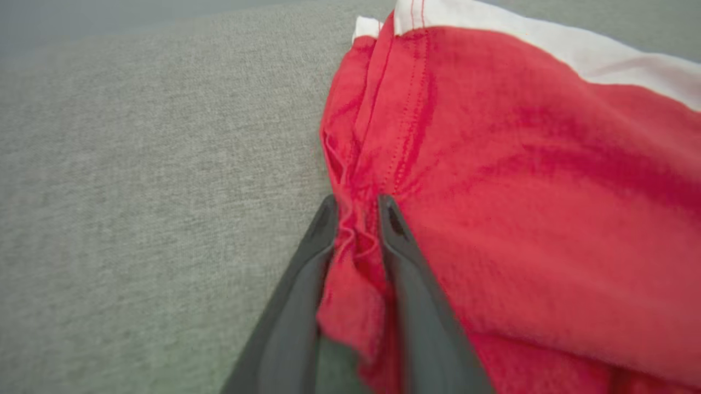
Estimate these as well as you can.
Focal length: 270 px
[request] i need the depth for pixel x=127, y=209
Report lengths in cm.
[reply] About 8.7 cm.
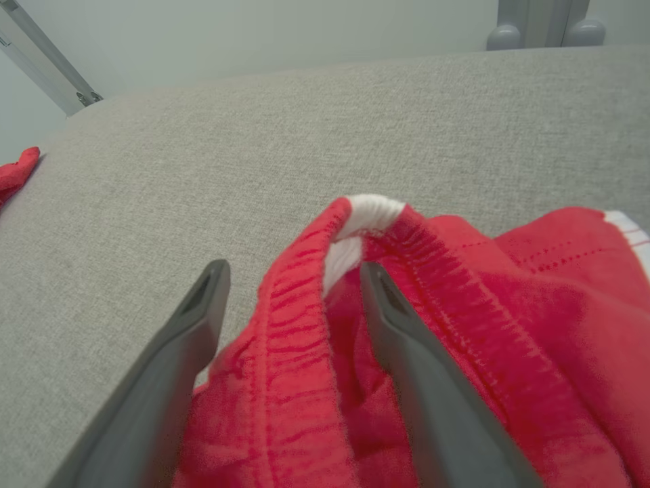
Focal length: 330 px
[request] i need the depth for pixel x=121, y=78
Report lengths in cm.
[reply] About 76.1 cm.
